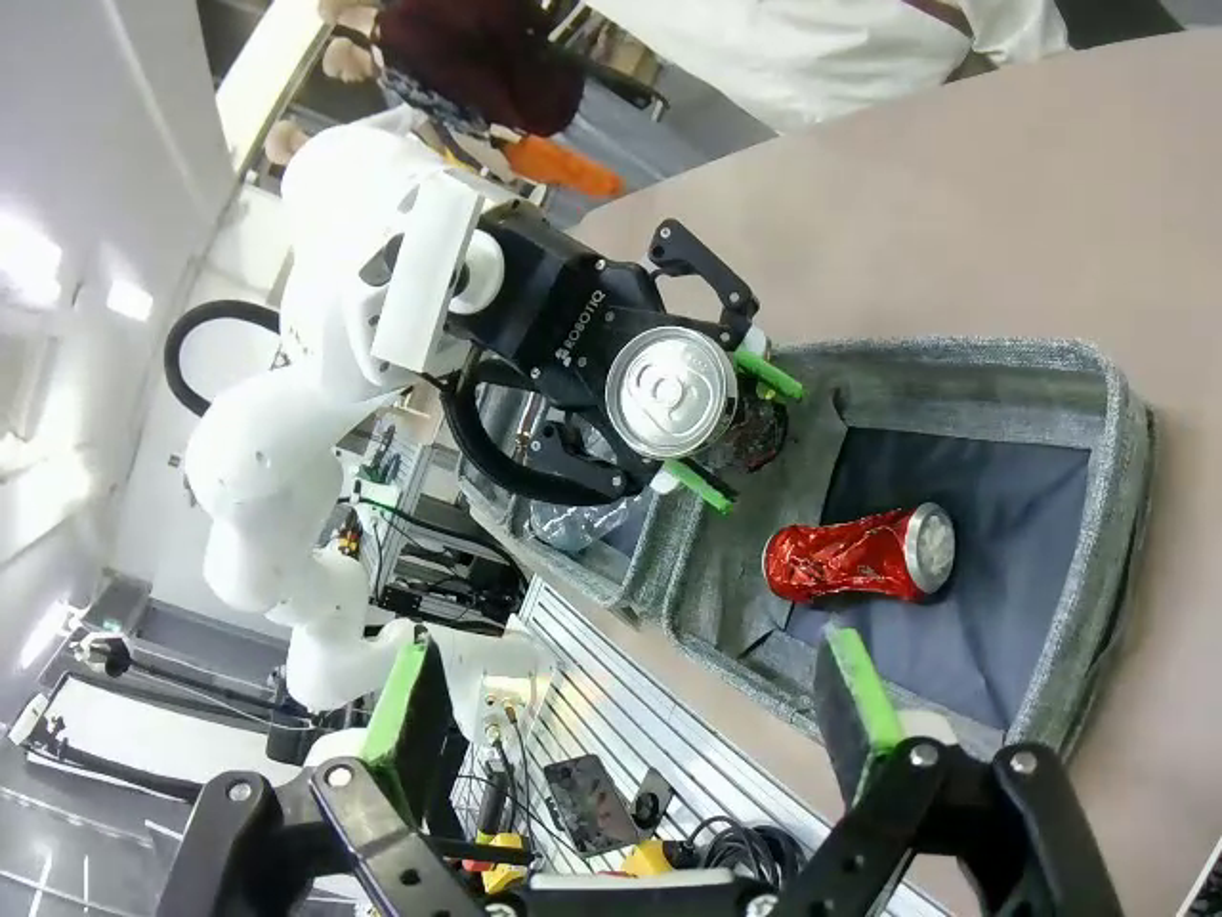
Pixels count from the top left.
Euclidean distance the silver can at x=673, y=388 to the counter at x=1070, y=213 - 0.327 meters
depth of the silver can - 0.292 meters
width of the silver can - 0.056 meters
